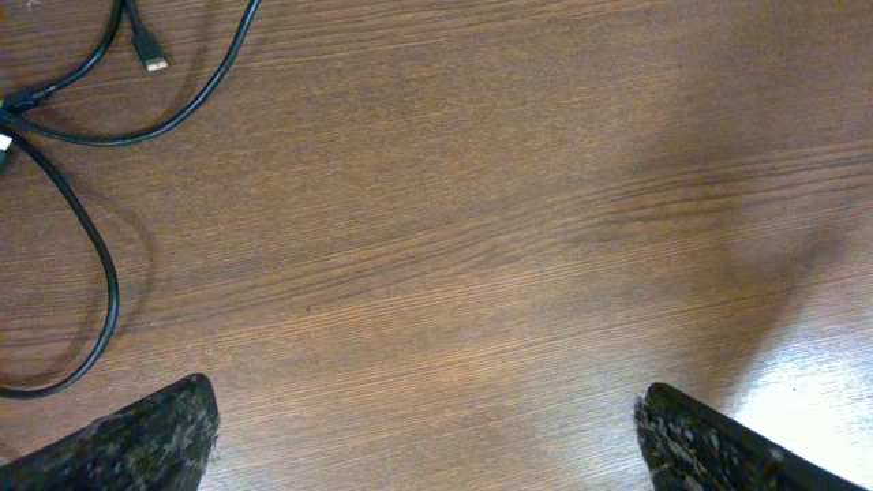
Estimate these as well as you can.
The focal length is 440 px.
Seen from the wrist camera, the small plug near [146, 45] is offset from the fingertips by 20 cm left.
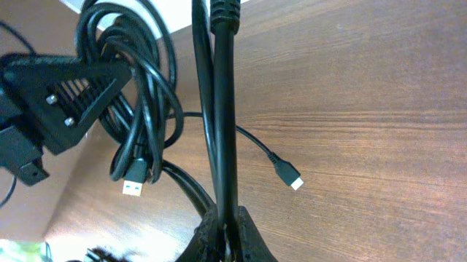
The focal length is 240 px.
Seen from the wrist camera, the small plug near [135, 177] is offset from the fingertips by 8 cm left.
